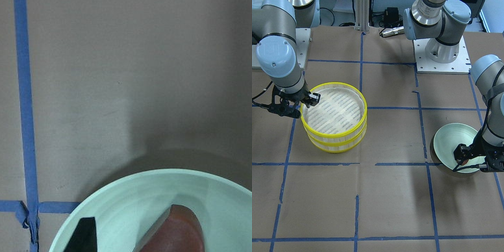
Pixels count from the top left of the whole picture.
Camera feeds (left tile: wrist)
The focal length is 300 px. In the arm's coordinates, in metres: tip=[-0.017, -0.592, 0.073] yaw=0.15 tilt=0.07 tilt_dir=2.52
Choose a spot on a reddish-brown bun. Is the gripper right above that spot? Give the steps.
Reddish-brown bun: at (167, 247)
Where the gripper would land: (177, 188)
Offset right in the image ~ -0.008 m
Offset up in the image ~ -0.031 m
Image right, in the arm's axes = (cos(yaw), sin(yaw)) = (cos(0.15), sin(0.15)) = (0.989, 0.149)
Image up, in the arm's axes = (-sin(yaw), cos(yaw)) = (-0.149, 0.989)
Move = offset right * image right + offset up * image up = -0.008 * (0.989, 0.149) + (-0.031) * (-0.149, 0.989) = (-0.003, -0.032) m
Goal = tip + move = (-0.017, -0.592) + (-0.003, -0.032) = (-0.020, -0.624) m
Length of the move = sqrt((-0.003)**2 + (-0.032)**2) = 0.032 m
Lined up (within 0.02 m)? 0.032 >= 0.02, so no
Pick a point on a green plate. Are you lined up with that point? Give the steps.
Green plate: at (232, 202)
Where the gripper would land: (177, 188)
Offset right in the image ~ 0.041 m
Offset up in the image ~ -0.010 m
Image right, in the arm's axes = (cos(yaw), sin(yaw)) = (cos(0.15), sin(0.15)) = (0.989, 0.149)
Image up, in the arm's axes = (-sin(yaw), cos(yaw)) = (-0.149, 0.989)
Move = offset right * image right + offset up * image up = 0.041 * (0.989, 0.149) + (-0.010) * (-0.149, 0.989) = (0.042, -0.004) m
Goal = tip + move = (-0.017, -0.592) + (0.042, -0.004) = (0.025, -0.596) m
Length of the move = sqrt(0.042**2 + (-0.004)**2) = 0.042 m
Lined up (within 0.02 m)? 0.042 >= 0.02, so no
